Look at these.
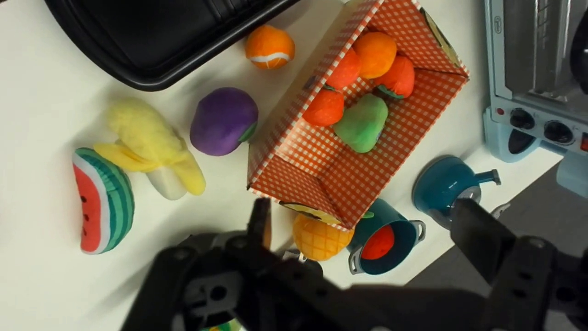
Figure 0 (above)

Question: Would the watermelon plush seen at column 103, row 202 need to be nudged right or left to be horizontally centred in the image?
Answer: right

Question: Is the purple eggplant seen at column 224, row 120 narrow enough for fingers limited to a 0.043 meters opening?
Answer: Nope

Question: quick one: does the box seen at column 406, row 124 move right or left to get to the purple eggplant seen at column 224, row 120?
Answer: left

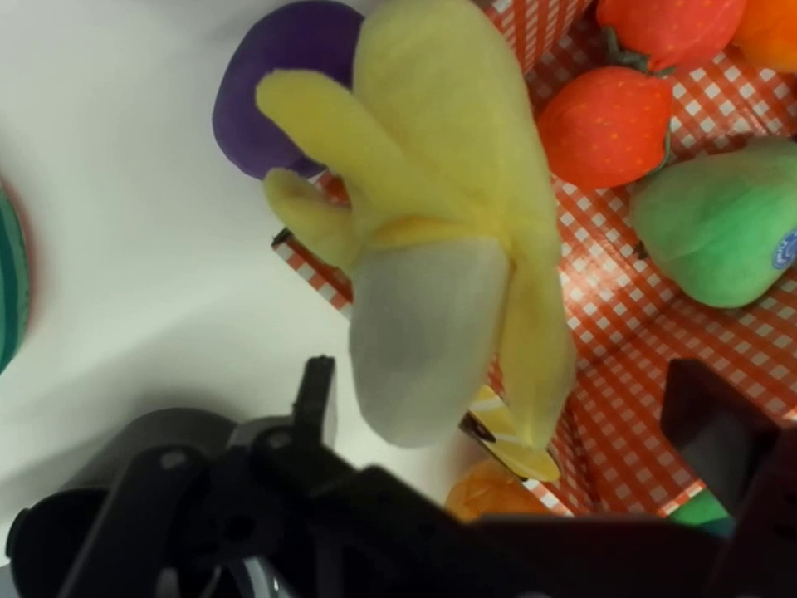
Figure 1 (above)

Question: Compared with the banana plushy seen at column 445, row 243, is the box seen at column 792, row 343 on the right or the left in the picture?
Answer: right

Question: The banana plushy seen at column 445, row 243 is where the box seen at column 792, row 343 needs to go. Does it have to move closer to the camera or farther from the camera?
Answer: closer

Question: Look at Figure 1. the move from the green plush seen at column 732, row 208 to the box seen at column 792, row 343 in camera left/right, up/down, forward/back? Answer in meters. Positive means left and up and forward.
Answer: [-0.025, -0.052, +0.003]

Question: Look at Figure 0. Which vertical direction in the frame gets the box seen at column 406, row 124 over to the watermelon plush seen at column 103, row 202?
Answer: down

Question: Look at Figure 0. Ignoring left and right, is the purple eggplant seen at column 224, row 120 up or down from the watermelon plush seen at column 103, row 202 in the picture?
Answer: up

